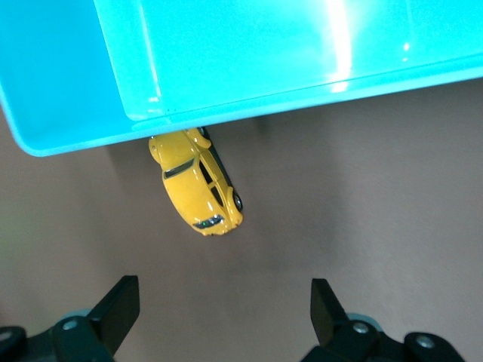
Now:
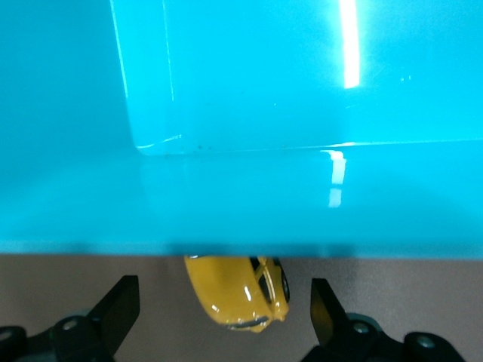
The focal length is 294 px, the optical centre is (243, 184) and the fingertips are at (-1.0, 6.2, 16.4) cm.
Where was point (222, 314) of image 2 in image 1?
[189, 216]
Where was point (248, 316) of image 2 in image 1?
[209, 215]
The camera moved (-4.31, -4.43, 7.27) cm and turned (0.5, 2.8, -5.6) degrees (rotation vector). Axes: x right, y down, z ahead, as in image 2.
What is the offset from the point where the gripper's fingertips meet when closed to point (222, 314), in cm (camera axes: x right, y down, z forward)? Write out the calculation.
In image 1: (189, 216)
Lens distortion: small
Without the rotation = (189, 216) rotated by (-0.5, -2.8, 5.6) degrees = (171, 213)
Parallax in y = 213 − 314 = -101 px
Pixels from centre = 213 − 184 = 29 px
Depth = (focal length × move down − pixels from centre × move ahead) ÷ parallax = (294 × (-4.43) − 29 × 7.27) ÷ (-101) = (-1302.42 − 210.83) ÷ (-101) = -1513.25 ÷ (-101) = 15.0 cm
Right of the camera = (x − centre x) × depth ÷ focal length = (222 − 243) × 15.0 ÷ 294 = -1.1 cm
Down from the camera = (y − centre y) × depth ÷ focal length = (314 − 184) × 15.0 ÷ 294 = 6.6 cm
Offset = (right, down, depth) − fingertips = (-1.1, 6.6, 15.0) − (-1.0, 6.2, 16.4) = (-0.1, 0.4, -1.4) cm
Between the fingers? yes
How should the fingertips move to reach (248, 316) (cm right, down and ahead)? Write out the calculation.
In image 1: (209, 215)
Lens distortion: small
Without the rotation = (209, 215) rotated by (-0.5, -2.8, 5.6) degrees = (191, 214)
Parallax in y = 214 − 316 = -102 px
Pixels from centre = 214 − 184 = 30 px
Depth = (focal length × move down − pixels from centre × move ahead) ÷ parallax = (294 × (-4.43) − 30 × 7.27) ÷ (-102) = (-1302.42 − 218.1) ÷ (-102) = -1520.52 ÷ (-102) = 14.9 cm
Right of the camera = (x − centre x) × depth ÷ focal length = (248 − 243) × 14.9 ÷ 294 = 0.3 cm
Down from the camera = (y − centre y) × depth ÷ focal length = (316 − 184) × 14.9 ÷ 294 = 6.7 cm
Offset = (right, down, depth) − fingertips = (0.3, 6.7, 14.9) − (-1.0, 6.2, 16.4) = (1.3, 0.5, -1.5) cm
Between the fingers? yes
